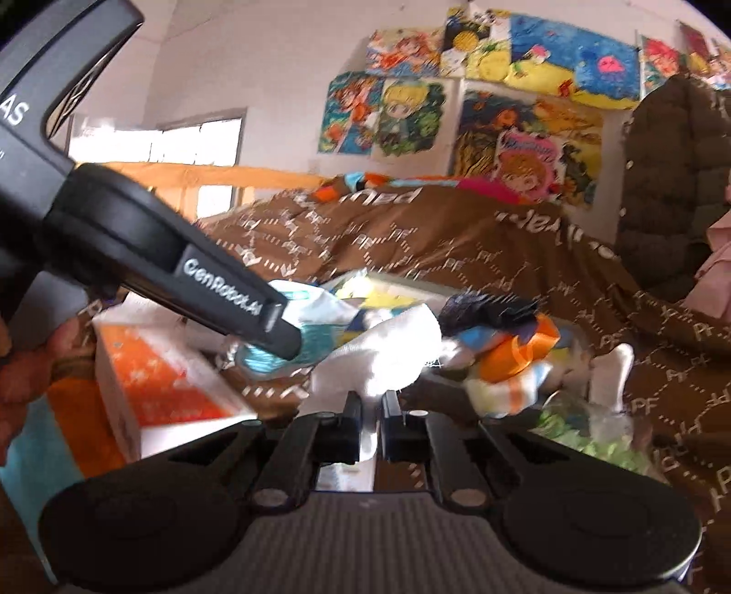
Query: The point at <566, 185> further away than the point at <356, 355>?
A. No B. Yes
Result: B
Query: From the camera, how far is the point at <256, 405>?
A. 24 centimeters B. 11 centimeters
Result: A
Query: The point at <247, 136> vs the point at <331, 29>: is the first one farther from the camera?
A. Yes B. No
Result: A
Query: Estimate the distance between the camera and the point at <428, 190>.
A. 76 centimeters B. 322 centimeters C. 199 centimeters D. 123 centimeters
Result: A
Query: The point at <606, 95> — depth?
A. 9 centimeters B. 38 centimeters C. 19 centimeters D. 77 centimeters
Result: D
